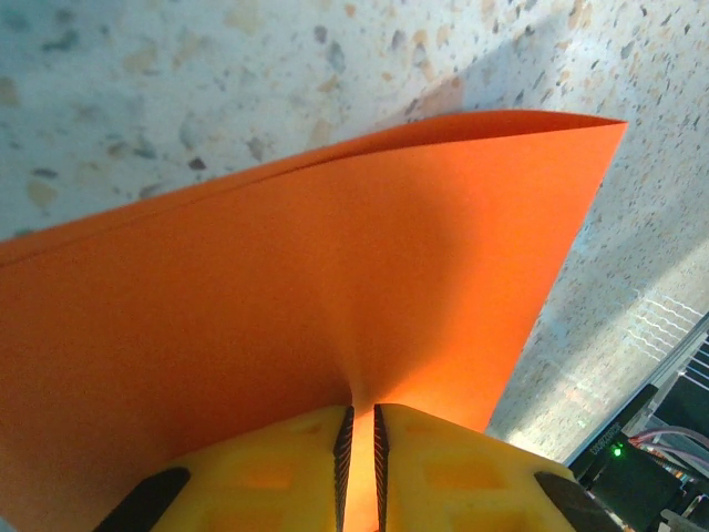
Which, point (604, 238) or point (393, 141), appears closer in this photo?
point (393, 141)

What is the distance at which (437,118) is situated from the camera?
65 millimetres

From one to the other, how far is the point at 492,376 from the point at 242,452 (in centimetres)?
7.9

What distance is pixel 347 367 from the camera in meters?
0.08

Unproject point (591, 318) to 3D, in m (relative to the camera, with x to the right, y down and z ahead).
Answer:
(0.099, 0.022, 0.179)

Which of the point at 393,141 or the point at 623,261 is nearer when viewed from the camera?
the point at 393,141

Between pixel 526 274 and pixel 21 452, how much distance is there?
0.10m

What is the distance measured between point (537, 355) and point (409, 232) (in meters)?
0.11

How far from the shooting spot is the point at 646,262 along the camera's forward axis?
0.624ft

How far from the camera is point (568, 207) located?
9.2cm

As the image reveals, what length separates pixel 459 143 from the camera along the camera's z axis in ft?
0.21

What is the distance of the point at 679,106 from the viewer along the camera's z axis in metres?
0.12

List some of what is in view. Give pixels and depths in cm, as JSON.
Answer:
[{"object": "paper", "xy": [332, 277], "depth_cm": 6.6}]

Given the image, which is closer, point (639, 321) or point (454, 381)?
point (454, 381)

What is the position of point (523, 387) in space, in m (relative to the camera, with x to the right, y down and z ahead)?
(0.066, 0.048, 0.167)

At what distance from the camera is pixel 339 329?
0.241 ft

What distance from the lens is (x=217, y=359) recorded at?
6.2cm

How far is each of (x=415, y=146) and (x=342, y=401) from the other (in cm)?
5.2
